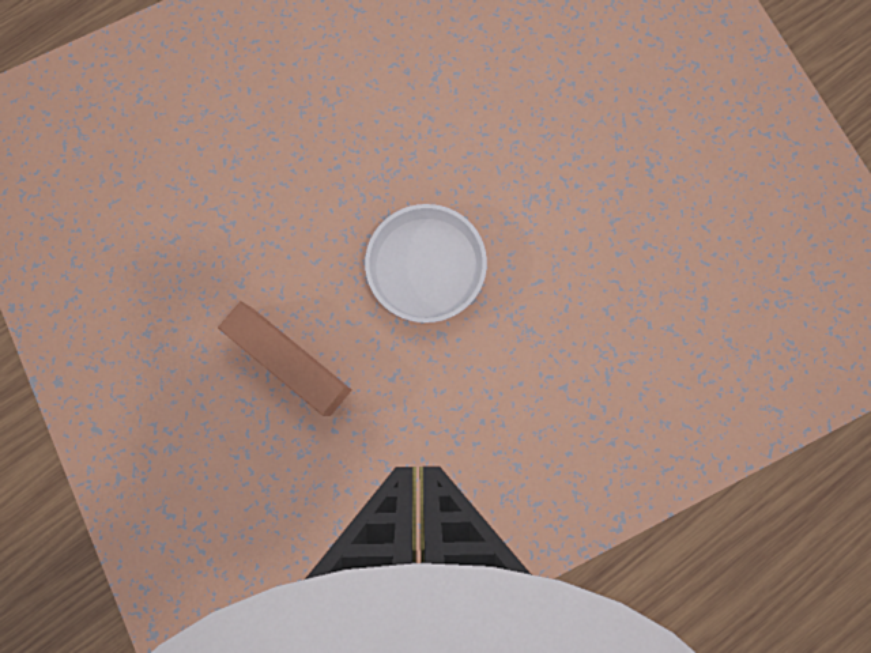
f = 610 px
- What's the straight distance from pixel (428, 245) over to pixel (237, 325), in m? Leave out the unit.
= 0.10
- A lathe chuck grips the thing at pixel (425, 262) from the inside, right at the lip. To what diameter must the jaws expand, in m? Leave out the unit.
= 0.06
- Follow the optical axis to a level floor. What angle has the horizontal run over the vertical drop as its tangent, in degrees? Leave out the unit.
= 9
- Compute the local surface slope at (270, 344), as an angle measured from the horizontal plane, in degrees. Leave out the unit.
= 0
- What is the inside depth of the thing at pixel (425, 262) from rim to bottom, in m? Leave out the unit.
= 0.01
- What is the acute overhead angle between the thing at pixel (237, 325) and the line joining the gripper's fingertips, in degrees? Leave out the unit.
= 40
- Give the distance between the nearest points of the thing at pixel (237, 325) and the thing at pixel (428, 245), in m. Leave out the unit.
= 0.04
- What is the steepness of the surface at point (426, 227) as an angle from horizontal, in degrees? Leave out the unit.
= 0
